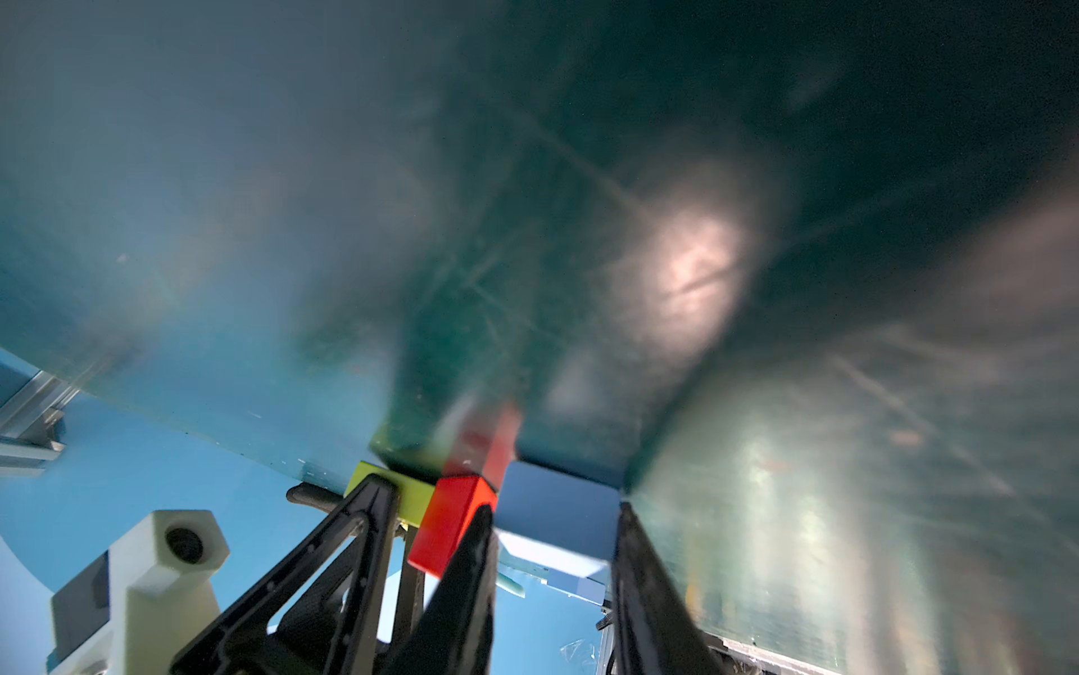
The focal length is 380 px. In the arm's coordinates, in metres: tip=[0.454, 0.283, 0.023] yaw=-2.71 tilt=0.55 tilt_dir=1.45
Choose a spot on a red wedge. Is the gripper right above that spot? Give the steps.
Red wedge: pixel (452, 521)
Spot straight below the gripper: (555, 548)
Gap right in the picture ≈ -0.036 m
Gap up in the picture ≈ -0.035 m (measured in the arm's xy plane; from this camera angle, the point appears above the landing spot)
Picture right, in the arm's axes = (cos(yaw), sin(yaw)) = (cos(-2.71), sin(-2.71)) = (-0.908, -0.418)
Picture up, in the arm's axes = (-sin(yaw), cos(yaw)) = (0.418, -0.908)
Move = gap right · picture right + gap up · picture up = -0.036 · (-0.908, -0.418) + (-0.035) · (0.418, -0.908) = (0.018, 0.047) m
Goal = tip + move = (0.454, 0.283) + (0.018, 0.047) = (0.472, 0.330) m
Distance to move = √(0.018² + 0.047²) = 0.050 m
Lined up (within 0.02 m)? 0.050 ≥ 0.02, so no
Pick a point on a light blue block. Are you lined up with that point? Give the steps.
Light blue block: pixel (558, 513)
Spot straight below the gripper: (555, 548)
Gap right in the picture ≈ -0.001 m
Gap up in the picture ≈ 0.016 m
Picture right, in the arm's axes = (cos(yaw), sin(yaw)) = (cos(-2.71), sin(-2.71)) = (-0.908, -0.418)
Picture up, in the arm's axes = (-sin(yaw), cos(yaw)) = (0.418, -0.908)
Move = gap right · picture right + gap up · picture up = -0.001 · (-0.908, -0.418) + 0.016 · (0.418, -0.908) = (0.008, -0.014) m
Goal = tip + move = (0.454, 0.283) + (0.008, -0.014) = (0.462, 0.269) m
Distance to move = √(0.008² + (-0.014)²) = 0.016 m
Lined up (within 0.02 m)? 0.016 < 0.02, so yes
